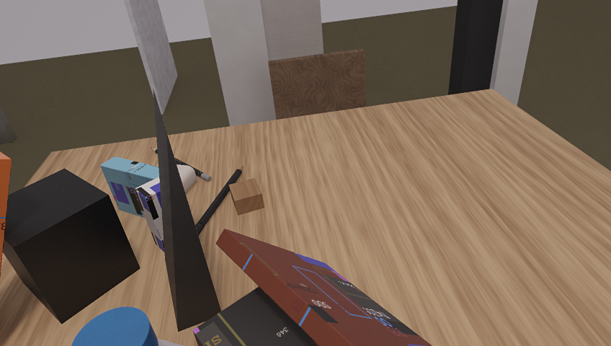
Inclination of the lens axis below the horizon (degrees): 33 deg
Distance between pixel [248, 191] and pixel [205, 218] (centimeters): 5.5cm
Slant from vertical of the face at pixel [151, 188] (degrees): 90 deg
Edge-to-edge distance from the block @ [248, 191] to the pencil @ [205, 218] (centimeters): 0.7cm
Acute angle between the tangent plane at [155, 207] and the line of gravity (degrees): 0 deg
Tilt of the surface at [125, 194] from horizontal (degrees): 90 deg
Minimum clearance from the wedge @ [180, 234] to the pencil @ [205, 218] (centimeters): 1.9cm
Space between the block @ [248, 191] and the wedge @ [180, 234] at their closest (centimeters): 5.9cm
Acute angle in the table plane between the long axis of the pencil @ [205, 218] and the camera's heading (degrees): 19 deg
